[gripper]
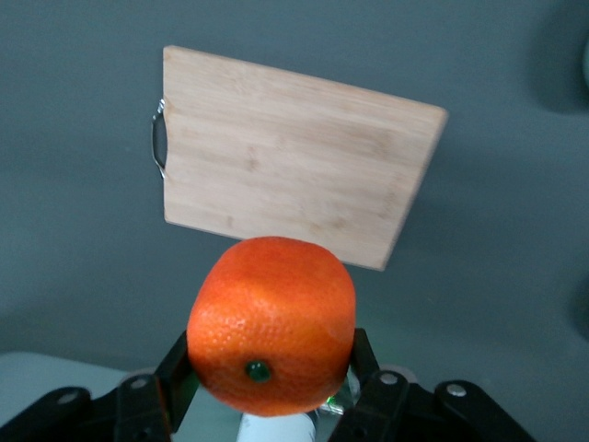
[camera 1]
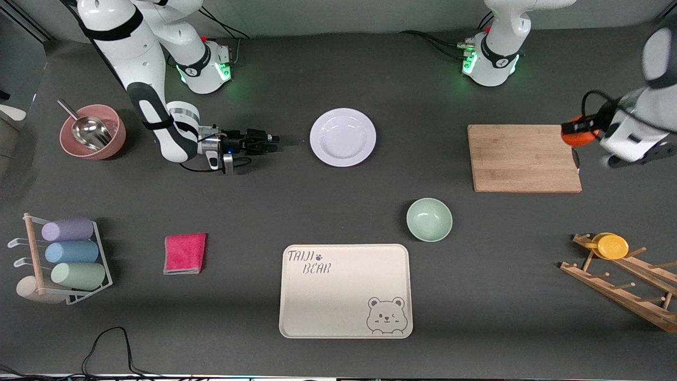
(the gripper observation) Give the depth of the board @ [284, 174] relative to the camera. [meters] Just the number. 0.464
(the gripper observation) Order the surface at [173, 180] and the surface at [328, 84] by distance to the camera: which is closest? surface at [328, 84]
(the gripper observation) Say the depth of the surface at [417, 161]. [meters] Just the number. 0.436
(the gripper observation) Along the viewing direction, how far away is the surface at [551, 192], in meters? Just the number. 0.452
